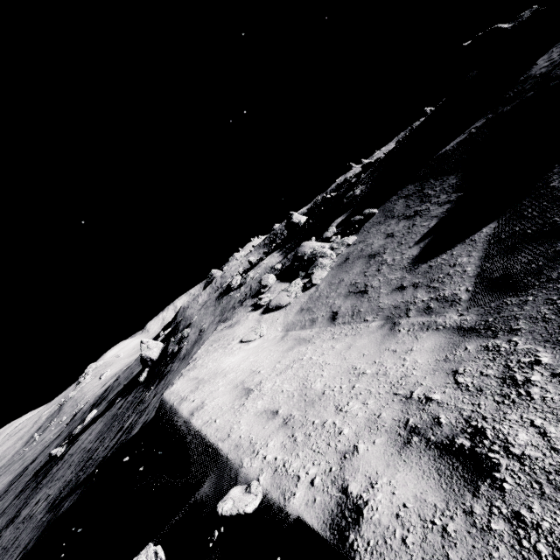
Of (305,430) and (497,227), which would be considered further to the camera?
(497,227)

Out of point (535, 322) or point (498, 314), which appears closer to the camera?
point (535, 322)

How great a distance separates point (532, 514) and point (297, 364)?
4565 millimetres

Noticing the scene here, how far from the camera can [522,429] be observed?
2152 millimetres

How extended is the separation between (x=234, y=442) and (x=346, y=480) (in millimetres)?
1942

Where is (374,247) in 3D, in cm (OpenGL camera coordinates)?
(342, 118, -1008)

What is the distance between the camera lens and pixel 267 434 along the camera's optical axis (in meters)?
3.89

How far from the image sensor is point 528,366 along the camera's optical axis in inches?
108

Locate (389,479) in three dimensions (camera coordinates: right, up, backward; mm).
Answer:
(919, -1666, -2344)

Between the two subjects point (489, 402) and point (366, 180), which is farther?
point (366, 180)

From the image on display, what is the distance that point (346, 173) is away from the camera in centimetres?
6656

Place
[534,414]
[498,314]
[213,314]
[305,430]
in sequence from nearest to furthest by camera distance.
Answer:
[534,414] < [305,430] < [498,314] < [213,314]

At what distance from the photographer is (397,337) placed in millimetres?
4922

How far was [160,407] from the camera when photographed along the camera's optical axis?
712 cm

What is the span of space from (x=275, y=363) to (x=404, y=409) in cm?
396

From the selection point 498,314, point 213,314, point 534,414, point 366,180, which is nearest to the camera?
point 534,414

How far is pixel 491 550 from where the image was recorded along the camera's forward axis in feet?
5.14

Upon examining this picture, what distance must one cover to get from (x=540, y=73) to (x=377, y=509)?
15200 millimetres

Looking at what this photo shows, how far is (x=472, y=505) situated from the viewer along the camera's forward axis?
183 centimetres

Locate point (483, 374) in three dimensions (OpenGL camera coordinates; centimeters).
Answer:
(216, -100, -297)

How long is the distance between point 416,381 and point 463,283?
274 cm

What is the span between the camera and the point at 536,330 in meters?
3.14

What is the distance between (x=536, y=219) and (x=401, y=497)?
5.31 metres
